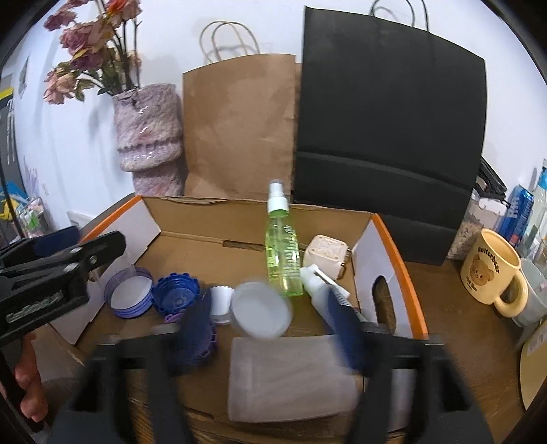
**Question:** Width of the green spray bottle seen at 281,253 please. [centimeters] Answer in a sentence.
**Answer:** Edge to edge, the green spray bottle seen at 281,253 spans 3.2 centimetres.

**Question:** How far is the small white ribbed cap seen at 219,302 away from the green spray bottle seen at 281,253 in centimeters? Answer in a sentence.
**Answer:** The real-world distance between the small white ribbed cap and the green spray bottle seen at 281,253 is approximately 7.5 centimetres.

**Question:** Would you say the small white ribbed cap or the frosted plastic container is farther from the camera? Answer in a sentence.
**Answer:** Of the small white ribbed cap and the frosted plastic container, the camera is farther from the small white ribbed cap.

**Question:** Of the white bottle seen at 318,281 and the cardboard box, which lies nearer to the camera? Answer in a sentence.
**Answer:** Of the cardboard box and the white bottle seen at 318,281, the one nearer the lens is the white bottle.

